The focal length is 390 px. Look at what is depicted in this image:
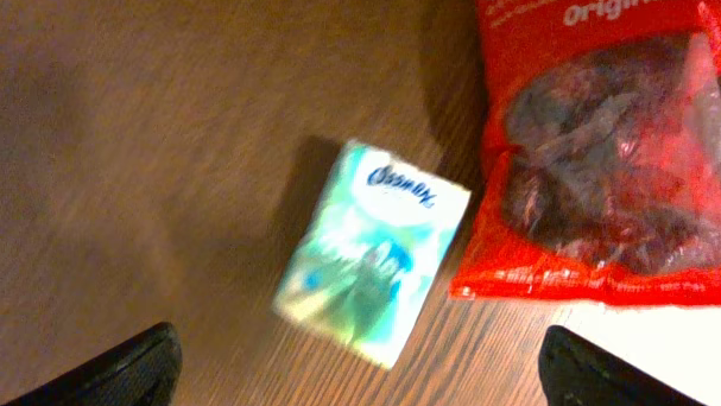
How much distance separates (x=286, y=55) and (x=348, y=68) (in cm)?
2.9

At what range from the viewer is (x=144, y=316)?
171 millimetres

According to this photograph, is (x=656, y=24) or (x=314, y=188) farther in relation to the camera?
(x=314, y=188)

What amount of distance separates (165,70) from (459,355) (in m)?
0.186

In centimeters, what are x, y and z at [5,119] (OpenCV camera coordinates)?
(-16.4, -3.9, 17.6)

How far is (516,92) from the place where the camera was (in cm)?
14.8

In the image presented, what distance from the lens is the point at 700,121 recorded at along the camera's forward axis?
4.47 inches

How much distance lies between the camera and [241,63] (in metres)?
0.178

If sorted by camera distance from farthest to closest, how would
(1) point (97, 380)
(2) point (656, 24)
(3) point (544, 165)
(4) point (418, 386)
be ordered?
1. (4) point (418, 386)
2. (3) point (544, 165)
3. (2) point (656, 24)
4. (1) point (97, 380)

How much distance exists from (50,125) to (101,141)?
0.025m

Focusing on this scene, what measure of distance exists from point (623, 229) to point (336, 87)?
0.127 m

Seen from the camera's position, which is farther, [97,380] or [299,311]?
[299,311]

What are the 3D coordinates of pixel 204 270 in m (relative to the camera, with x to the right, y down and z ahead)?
(-0.070, 0.030, 0.172)

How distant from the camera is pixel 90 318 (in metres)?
0.170

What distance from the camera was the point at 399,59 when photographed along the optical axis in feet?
0.585

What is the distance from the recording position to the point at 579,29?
132 mm

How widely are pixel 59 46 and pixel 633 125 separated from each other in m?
0.241

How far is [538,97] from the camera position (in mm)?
143

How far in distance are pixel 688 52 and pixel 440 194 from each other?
84mm

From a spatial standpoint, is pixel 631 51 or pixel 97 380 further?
pixel 631 51

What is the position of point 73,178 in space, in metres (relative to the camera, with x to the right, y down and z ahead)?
(-0.132, -0.011, 0.174)

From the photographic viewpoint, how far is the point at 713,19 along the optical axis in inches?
4.38

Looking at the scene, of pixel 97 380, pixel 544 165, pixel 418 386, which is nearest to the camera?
pixel 97 380
